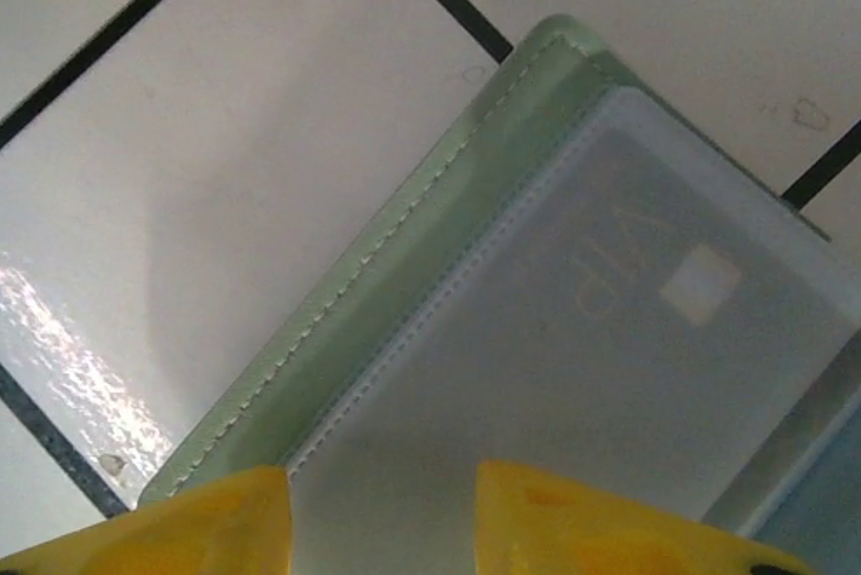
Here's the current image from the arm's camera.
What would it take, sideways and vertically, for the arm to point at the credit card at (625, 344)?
Right: 3.7 centimeters, then up: 1.4 centimeters.
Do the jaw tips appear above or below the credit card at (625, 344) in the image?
Below.
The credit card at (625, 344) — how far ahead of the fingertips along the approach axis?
1.7 centimeters.
